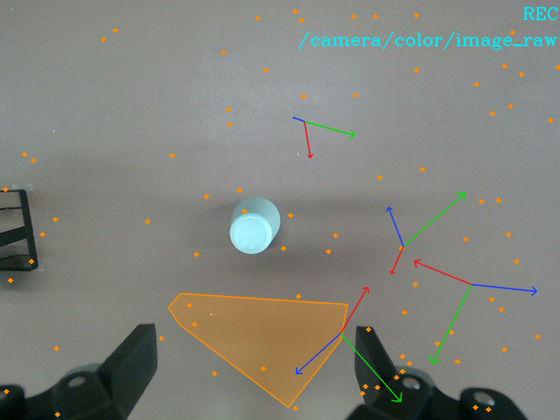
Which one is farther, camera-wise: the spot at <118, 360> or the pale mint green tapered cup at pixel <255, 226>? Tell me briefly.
Probably the pale mint green tapered cup at pixel <255, 226>.
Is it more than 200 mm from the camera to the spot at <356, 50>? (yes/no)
yes
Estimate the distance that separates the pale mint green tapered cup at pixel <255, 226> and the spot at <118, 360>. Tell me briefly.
Roughly 327 mm in a straight line.
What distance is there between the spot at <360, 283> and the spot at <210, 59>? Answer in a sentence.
That's roughly 411 mm.
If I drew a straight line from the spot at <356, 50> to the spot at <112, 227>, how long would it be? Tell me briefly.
Straight line: 457 mm.
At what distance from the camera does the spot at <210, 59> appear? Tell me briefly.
Around 483 mm.
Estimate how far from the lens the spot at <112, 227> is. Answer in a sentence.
I'd say 536 mm.
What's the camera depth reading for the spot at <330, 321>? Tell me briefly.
Close to 561 mm.
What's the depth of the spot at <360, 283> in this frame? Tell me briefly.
Approximately 547 mm.
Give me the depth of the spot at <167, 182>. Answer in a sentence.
The camera is 520 mm from the spot at <167, 182>.
